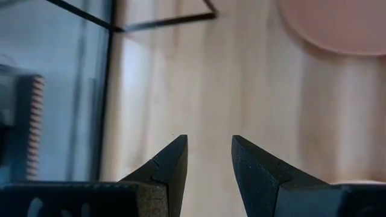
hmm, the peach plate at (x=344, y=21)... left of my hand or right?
Right, as far as I can tell.
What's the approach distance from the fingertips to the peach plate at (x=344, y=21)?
14.9 centimetres in the pointing direction.
